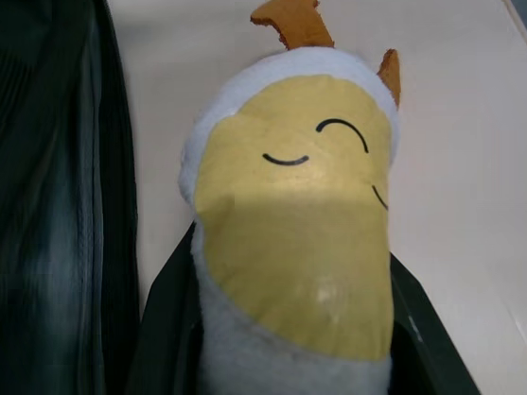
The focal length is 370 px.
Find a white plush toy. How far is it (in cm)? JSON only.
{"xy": [288, 156], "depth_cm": 6.5}
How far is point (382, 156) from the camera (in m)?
0.075
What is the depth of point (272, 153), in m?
0.065
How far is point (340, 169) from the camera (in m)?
0.065
